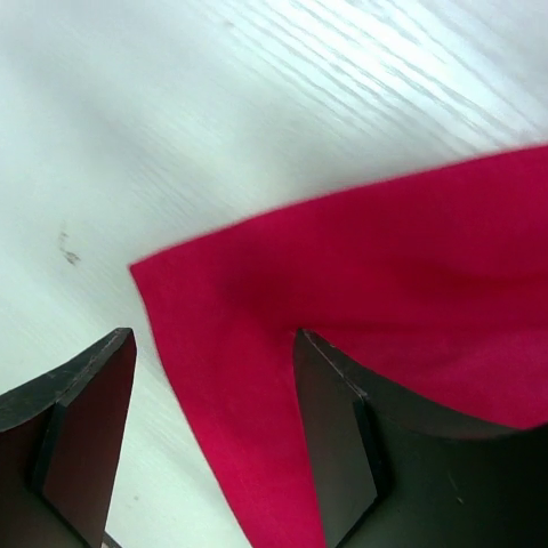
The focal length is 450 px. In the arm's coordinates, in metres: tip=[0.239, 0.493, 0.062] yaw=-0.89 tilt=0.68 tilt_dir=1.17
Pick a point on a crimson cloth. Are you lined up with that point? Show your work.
Crimson cloth: pixel (440, 274)
Where the gripper would land if it went straight down: (256, 291)
Error right in the image ≈ 0.070 m
Error up in the image ≈ 0.014 m
Image right, in the arm's axes = (cos(yaw), sin(yaw)) = (cos(-0.89), sin(-0.89)) = (0.629, -0.777)
Image up, in the arm's axes = (-sin(yaw), cos(yaw)) = (0.777, 0.629)
Move = error right × image right + error up × image up = 0.070 × (0.629, -0.777) + 0.014 × (0.777, 0.629) = (0.055, -0.046) m
Target = tip + move = (0.239, 0.493) + (0.055, -0.046) = (0.294, 0.447) m
Distance to move = √(0.055² + (-0.046)²) = 0.072 m
Lined up (within 0.02 m)? 0.072 ≥ 0.02, so no
